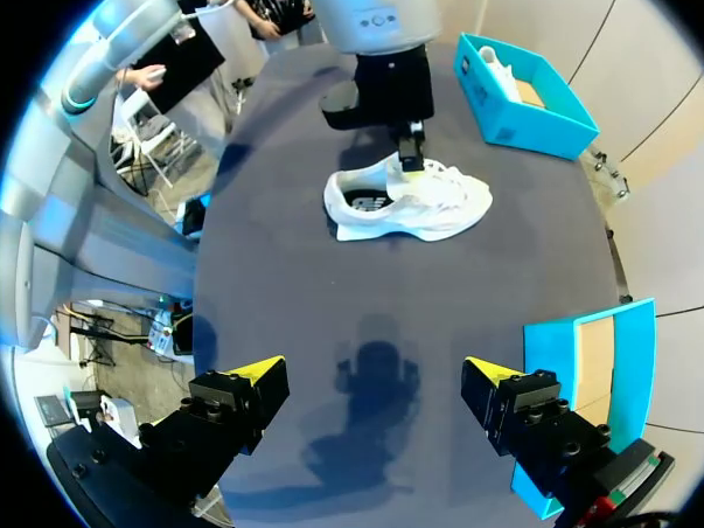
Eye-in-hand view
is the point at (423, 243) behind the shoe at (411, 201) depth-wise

Yes

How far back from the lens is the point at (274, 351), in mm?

Around 395 mm

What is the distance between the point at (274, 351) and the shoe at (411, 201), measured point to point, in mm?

Around 330 mm

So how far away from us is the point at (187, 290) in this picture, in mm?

Around 771 mm

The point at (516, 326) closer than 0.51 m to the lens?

Yes

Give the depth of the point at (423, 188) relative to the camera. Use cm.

Around 34.4 cm

